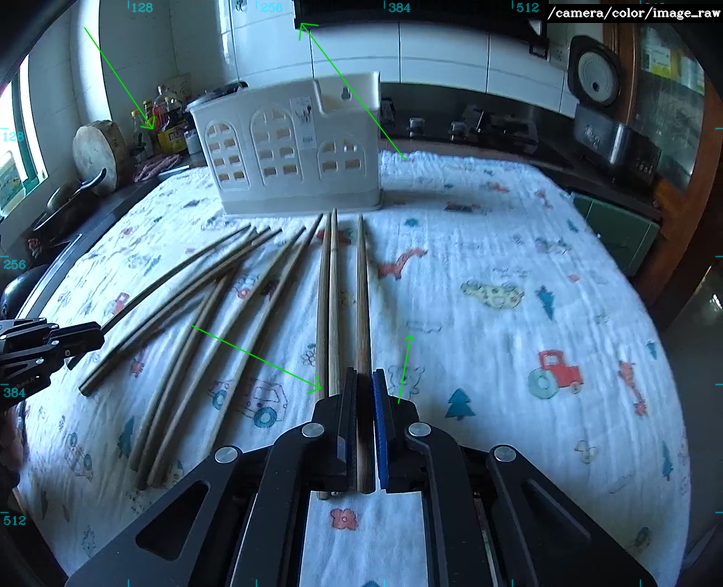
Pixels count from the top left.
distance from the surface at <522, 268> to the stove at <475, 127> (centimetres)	68.8
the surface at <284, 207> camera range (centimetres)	27.8
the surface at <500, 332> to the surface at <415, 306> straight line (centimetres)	6.1
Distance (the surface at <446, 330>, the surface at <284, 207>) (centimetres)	21.2
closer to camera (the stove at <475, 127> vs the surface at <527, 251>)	surface at <527, 251>
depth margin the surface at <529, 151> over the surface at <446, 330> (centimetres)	38.2
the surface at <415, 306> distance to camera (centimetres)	18.5
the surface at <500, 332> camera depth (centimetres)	16.7
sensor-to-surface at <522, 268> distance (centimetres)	20.9
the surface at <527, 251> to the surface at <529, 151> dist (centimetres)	56.8
